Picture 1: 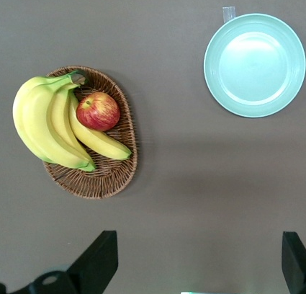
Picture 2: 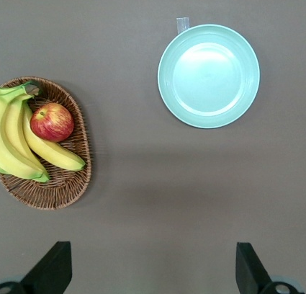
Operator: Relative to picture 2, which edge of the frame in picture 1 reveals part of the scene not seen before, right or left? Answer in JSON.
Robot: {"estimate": "left"}
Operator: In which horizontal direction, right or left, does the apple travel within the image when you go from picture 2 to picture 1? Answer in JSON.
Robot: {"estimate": "right"}
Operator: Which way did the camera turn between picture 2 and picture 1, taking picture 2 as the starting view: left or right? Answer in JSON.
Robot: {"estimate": "left"}
